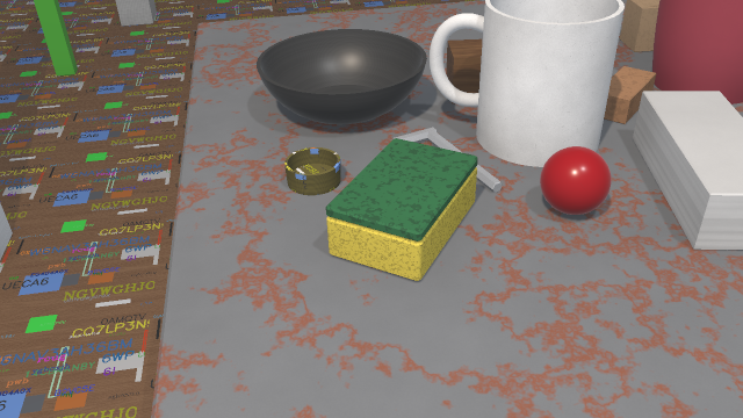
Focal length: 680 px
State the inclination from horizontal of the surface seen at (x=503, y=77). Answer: roughly 90 degrees
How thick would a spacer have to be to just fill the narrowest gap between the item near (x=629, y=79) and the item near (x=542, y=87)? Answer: roughly 1.2 centimeters
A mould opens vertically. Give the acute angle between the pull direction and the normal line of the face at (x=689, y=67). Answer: roughly 83 degrees
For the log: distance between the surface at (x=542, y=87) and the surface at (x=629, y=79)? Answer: roughly 13.1 centimeters
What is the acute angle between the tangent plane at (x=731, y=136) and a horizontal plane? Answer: roughly 0 degrees
